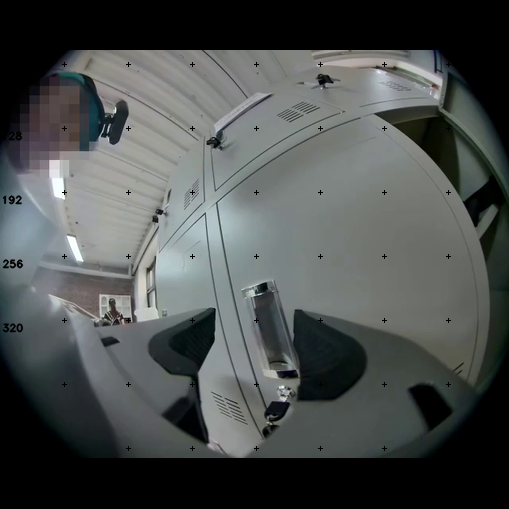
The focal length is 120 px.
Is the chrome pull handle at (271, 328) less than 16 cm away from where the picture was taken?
yes
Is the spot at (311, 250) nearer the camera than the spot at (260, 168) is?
yes
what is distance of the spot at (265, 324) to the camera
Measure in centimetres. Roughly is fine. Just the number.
11
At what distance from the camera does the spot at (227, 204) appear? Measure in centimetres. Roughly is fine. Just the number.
17
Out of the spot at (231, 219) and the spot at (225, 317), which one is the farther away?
spot at (231, 219)
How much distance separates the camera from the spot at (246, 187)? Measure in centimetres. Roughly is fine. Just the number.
16
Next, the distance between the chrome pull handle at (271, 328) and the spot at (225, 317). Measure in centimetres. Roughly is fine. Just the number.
6
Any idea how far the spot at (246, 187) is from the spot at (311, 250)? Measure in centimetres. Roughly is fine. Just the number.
12
